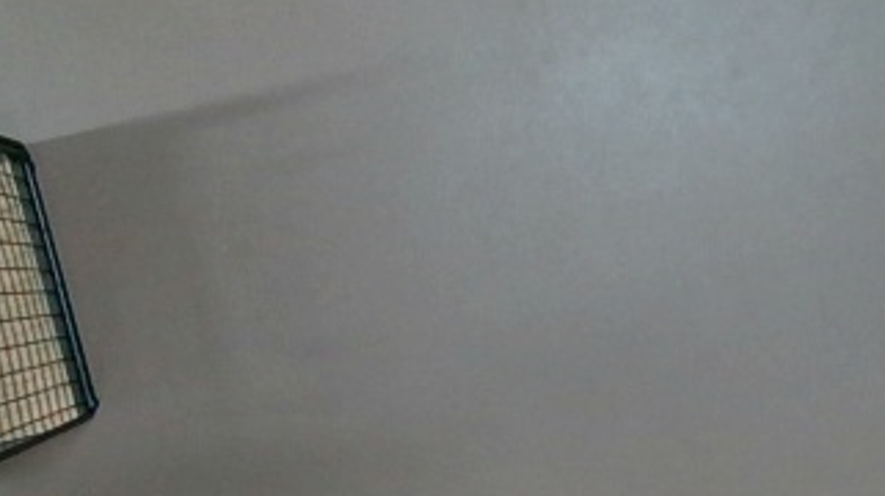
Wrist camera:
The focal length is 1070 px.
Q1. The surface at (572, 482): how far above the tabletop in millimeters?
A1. 0

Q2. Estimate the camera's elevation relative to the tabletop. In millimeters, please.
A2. 608

